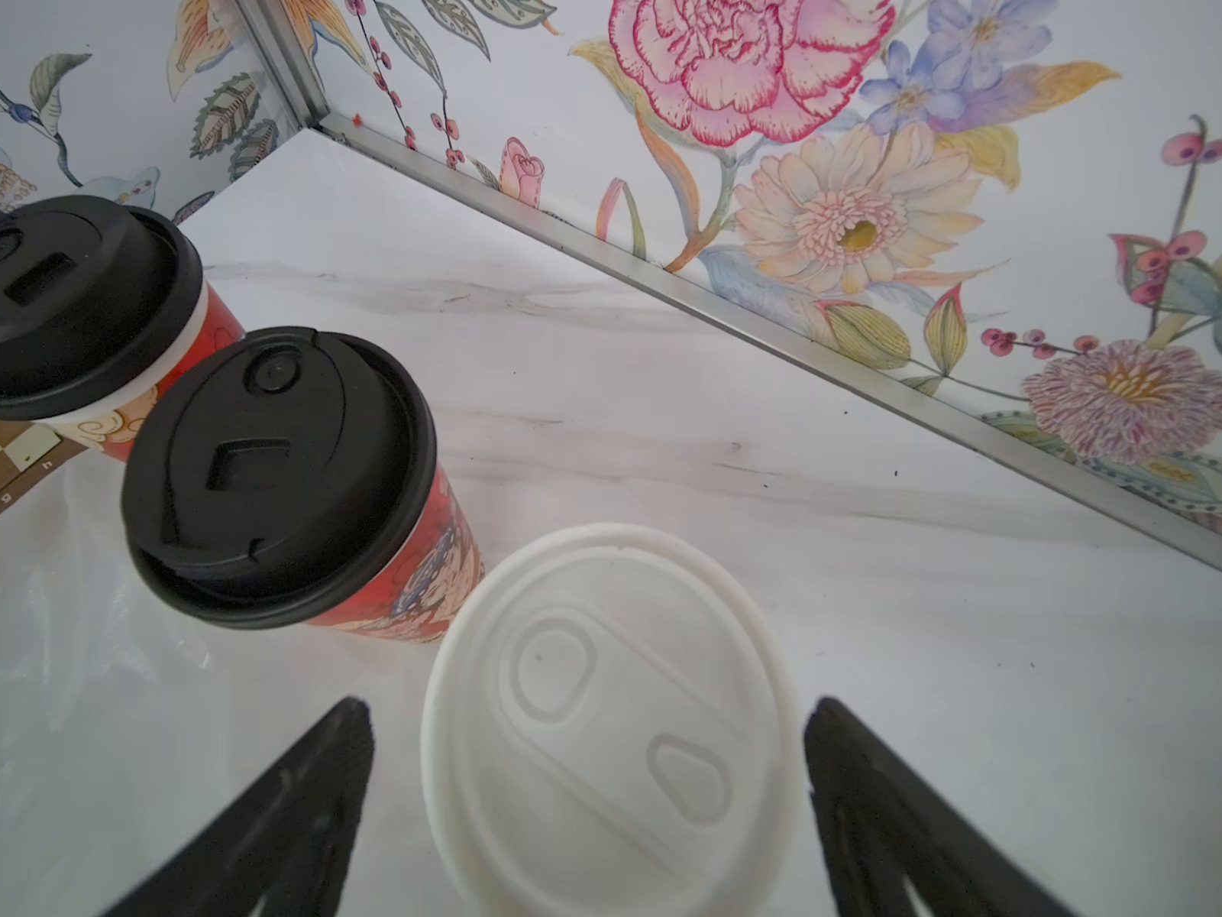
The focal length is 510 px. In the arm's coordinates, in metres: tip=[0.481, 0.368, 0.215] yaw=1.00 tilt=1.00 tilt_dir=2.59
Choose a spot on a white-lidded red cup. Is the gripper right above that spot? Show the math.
White-lidded red cup: at (615, 714)
Going straight down, the gripper lands at: (590, 736)
Error right in the picture ≈ 0.006 m
Error up in the picture ≈ 0.004 m
Picture right, in the arm's axes = (cos(yaw), sin(yaw)) = (cos(1.00), sin(1.00)) = (0.540, 0.841)
Picture up, in the arm's axes = (-sin(yaw), cos(yaw)) = (-0.841, 0.540)
Move = error right × picture right + error up × picture up = 0.006 × (0.540, 0.841) + 0.004 × (-0.841, 0.540) = (0.000, 0.007) m
Goal = tip + move = (0.481, 0.368) + (0.000, 0.007) = (0.481, 0.375) m
Length of the move = √(0.000² + 0.007²) = 0.007 m
Lined up (within 0.02 m)? 0.007 < 0.02, so yes
